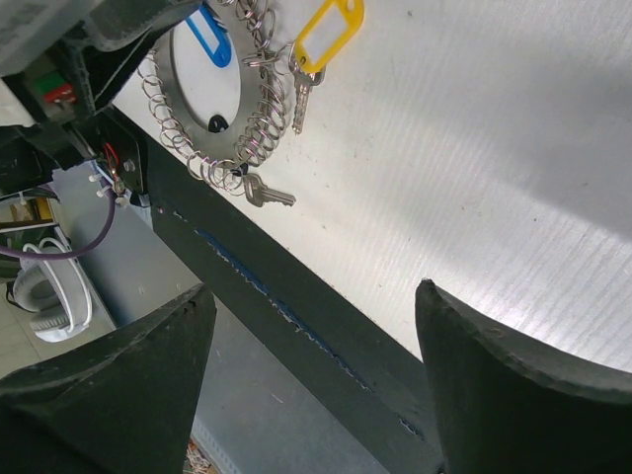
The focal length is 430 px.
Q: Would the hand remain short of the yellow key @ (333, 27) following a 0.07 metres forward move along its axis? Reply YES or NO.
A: YES
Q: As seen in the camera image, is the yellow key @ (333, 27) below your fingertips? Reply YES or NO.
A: NO
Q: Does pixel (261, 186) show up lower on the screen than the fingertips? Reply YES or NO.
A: NO
